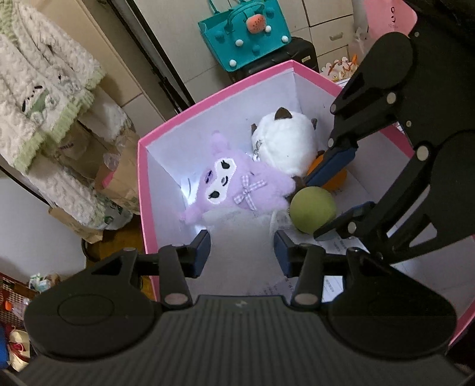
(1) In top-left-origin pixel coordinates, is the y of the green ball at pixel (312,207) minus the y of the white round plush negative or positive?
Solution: positive
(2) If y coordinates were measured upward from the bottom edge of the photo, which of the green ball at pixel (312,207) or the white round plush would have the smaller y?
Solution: the green ball
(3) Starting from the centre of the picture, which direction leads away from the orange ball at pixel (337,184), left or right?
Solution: left
